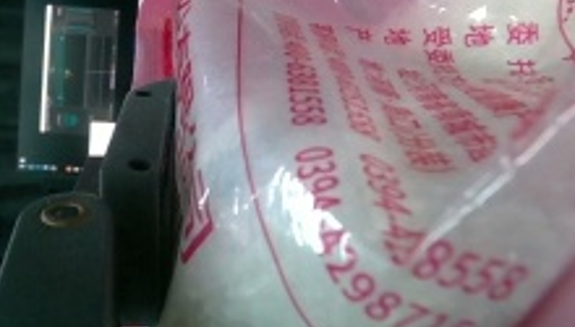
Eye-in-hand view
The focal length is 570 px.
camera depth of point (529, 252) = 2.4 inches
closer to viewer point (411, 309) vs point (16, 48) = point (411, 309)
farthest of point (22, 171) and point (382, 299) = point (22, 171)
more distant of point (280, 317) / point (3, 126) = point (3, 126)
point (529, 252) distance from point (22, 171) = 74.3 inches
